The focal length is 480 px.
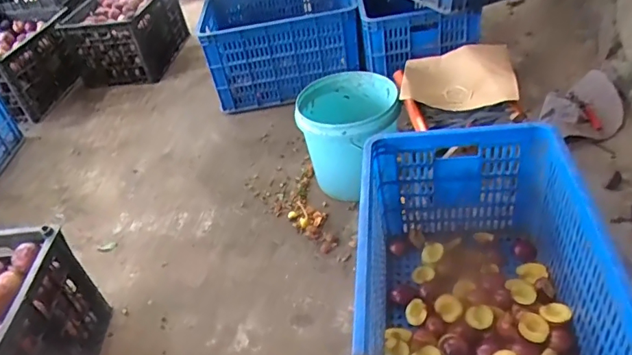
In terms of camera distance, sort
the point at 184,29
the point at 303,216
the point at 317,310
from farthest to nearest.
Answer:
the point at 184,29, the point at 303,216, the point at 317,310

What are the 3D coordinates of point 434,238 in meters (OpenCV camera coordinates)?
(0.284, 0.146, 1.154)

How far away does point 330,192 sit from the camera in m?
1.357

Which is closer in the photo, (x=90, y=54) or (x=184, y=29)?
(x=90, y=54)

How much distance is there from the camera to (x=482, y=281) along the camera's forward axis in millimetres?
990

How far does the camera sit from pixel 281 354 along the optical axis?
1.017 meters

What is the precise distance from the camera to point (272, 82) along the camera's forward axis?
167.0cm

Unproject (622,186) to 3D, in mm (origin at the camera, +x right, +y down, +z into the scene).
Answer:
(745, 21, 1176)

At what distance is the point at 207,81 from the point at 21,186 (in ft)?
2.931

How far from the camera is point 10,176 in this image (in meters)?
1.626

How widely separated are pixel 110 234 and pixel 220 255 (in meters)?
0.344

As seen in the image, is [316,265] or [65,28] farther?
[65,28]

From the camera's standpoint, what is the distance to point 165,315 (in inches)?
44.34

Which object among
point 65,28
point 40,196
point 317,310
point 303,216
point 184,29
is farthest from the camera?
point 184,29

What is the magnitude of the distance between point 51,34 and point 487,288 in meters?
1.814

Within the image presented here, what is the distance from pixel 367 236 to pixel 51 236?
0.630 metres

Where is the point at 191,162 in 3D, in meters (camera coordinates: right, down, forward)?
(-0.409, -0.048, 1.589)

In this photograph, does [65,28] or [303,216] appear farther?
[65,28]

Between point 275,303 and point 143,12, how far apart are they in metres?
1.325

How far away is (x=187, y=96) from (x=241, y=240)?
29.98 inches

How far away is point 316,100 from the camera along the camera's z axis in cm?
134.1

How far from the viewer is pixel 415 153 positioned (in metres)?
1.023

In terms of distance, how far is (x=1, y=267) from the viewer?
100.2 centimetres
